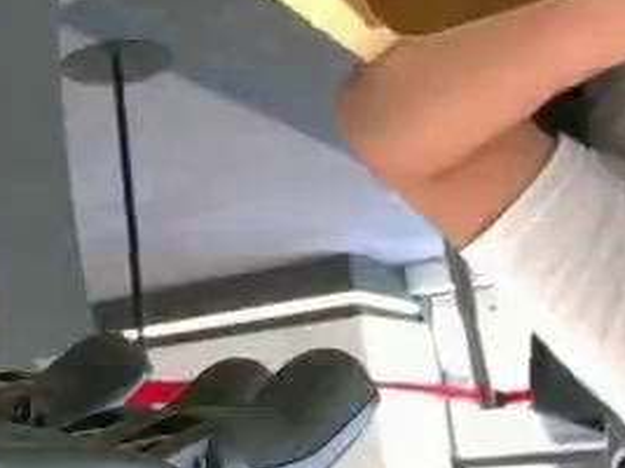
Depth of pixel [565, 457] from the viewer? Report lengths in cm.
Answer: Roughly 592.8cm.
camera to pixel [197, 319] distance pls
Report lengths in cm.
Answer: 593.9cm.
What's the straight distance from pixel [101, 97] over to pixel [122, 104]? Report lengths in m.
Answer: roughly 0.095m
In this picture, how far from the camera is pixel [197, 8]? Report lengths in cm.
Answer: 234.2cm or so.
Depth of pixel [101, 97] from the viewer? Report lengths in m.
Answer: The camera is 2.765m from pixel [101, 97].
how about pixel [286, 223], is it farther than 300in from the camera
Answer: nope
